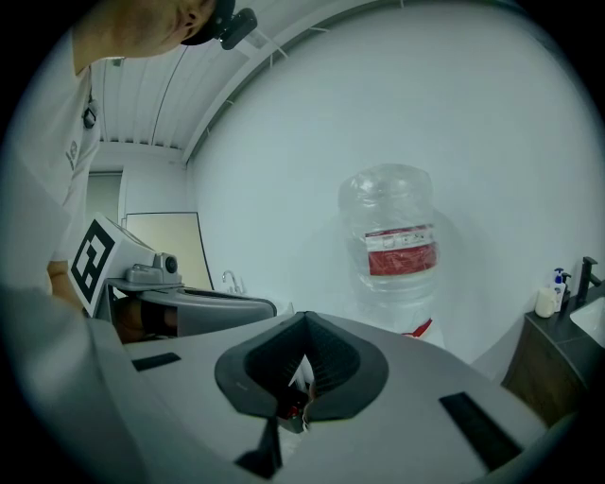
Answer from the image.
Q1. The point at (372, 123) further away than the point at (216, 275)? Reply YES or NO.
A1. NO

Q2. camera to the point at (303, 115) distance pls
Roughly is fine.
A2. 25 inches

Q3. What's the range from the camera to the point at (203, 249)? Roughly is fine.
A3. 60 inches

